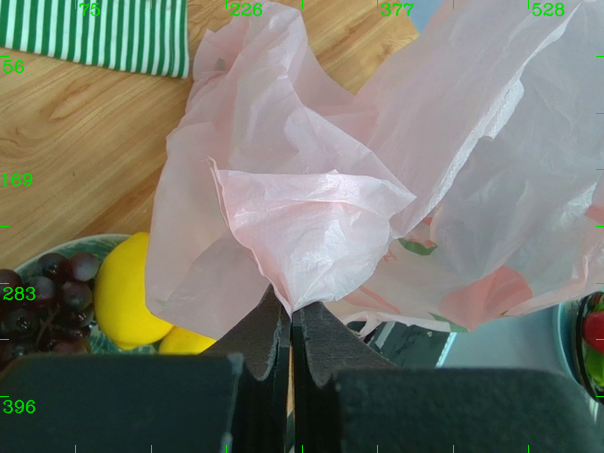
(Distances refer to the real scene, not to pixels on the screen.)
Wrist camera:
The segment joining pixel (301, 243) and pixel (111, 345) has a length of 28 cm.
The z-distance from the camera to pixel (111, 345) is 32 cm.
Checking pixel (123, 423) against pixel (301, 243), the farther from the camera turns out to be pixel (301, 243).
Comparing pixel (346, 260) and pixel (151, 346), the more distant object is pixel (151, 346).
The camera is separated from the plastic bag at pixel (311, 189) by 12 cm.
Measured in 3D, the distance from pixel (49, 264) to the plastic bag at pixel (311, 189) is 23 cm.
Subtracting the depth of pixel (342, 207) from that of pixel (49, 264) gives 14 cm.
